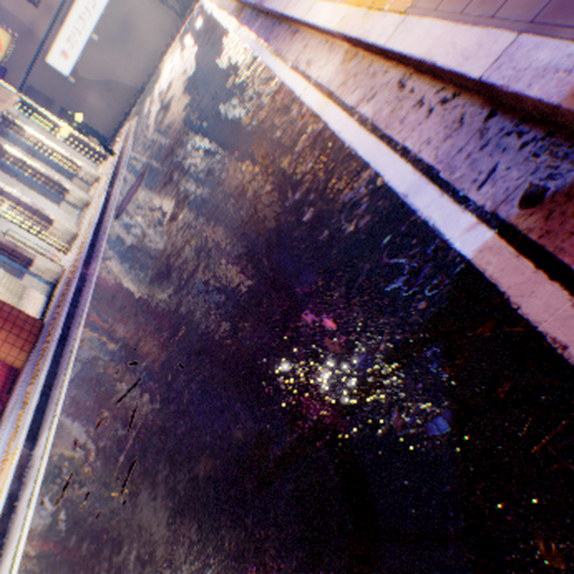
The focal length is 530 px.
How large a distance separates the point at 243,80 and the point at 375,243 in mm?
6212

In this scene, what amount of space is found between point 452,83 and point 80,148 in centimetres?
2305

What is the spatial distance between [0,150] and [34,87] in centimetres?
1613

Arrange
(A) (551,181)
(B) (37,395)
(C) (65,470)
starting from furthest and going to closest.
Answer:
(B) (37,395)
(C) (65,470)
(A) (551,181)

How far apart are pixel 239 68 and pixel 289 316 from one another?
22.9 feet

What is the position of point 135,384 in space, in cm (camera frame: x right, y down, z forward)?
(-149, 95, 495)

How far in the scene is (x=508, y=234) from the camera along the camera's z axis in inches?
90.8

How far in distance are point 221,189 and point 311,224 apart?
103 inches

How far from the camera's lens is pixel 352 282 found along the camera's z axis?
2977mm

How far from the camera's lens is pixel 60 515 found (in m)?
4.66

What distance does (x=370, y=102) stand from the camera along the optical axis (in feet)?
13.3

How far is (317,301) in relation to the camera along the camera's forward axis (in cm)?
315

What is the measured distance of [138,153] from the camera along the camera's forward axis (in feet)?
52.1

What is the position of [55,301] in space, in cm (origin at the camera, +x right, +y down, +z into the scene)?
(-573, 35, 1237)

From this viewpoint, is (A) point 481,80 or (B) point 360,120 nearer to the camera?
(A) point 481,80

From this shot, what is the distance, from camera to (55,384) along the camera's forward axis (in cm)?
806

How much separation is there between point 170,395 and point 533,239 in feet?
9.40

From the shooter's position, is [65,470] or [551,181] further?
[65,470]

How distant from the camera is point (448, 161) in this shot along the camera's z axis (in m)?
2.89

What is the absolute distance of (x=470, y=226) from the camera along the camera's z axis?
2.51m

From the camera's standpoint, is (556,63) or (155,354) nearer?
(556,63)

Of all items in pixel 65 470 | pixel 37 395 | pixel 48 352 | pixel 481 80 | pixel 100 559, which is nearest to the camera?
pixel 481 80

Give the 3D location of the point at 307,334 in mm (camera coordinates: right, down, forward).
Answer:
(96, 276, 3038)
